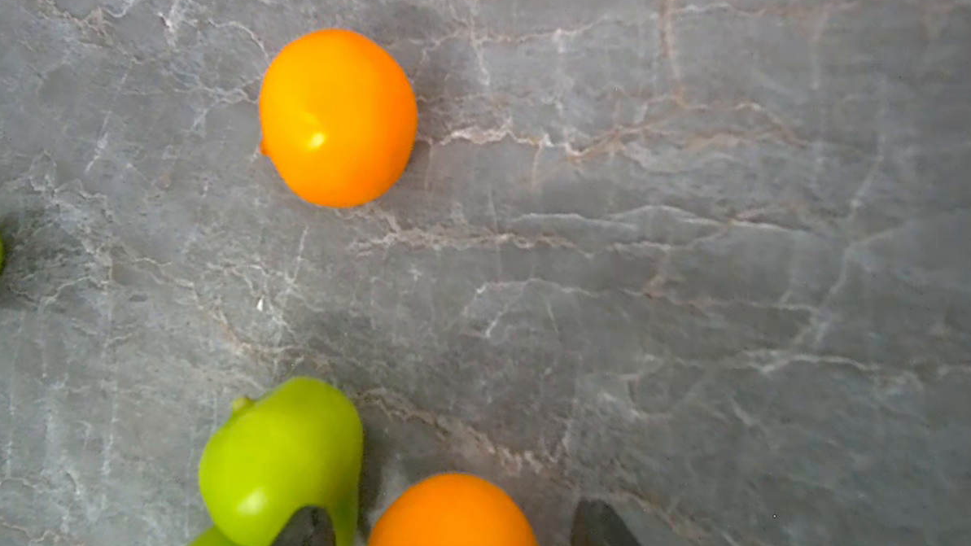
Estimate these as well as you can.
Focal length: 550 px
Q1. From the viewpoint of someone looking out from the camera, is the green pear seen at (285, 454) on their left or right?
A1. Left

Q2. Is a rightward sweep from the image centre the one that risks meeting the green pear?
A2. No

